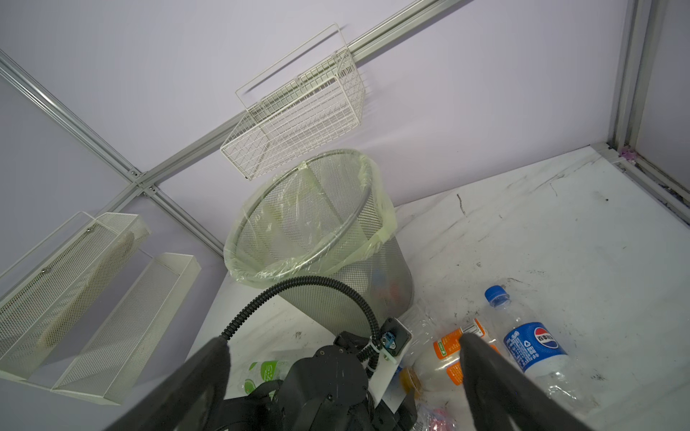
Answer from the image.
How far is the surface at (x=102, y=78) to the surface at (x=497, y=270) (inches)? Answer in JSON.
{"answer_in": 37.5}
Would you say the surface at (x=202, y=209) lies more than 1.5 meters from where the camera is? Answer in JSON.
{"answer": false}
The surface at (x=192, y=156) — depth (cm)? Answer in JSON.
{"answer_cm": 66.6}
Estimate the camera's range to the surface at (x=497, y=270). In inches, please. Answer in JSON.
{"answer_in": 17.7}
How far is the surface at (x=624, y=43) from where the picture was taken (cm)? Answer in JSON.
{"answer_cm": 42.0}
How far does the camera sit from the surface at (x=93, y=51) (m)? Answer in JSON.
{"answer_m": 0.536}
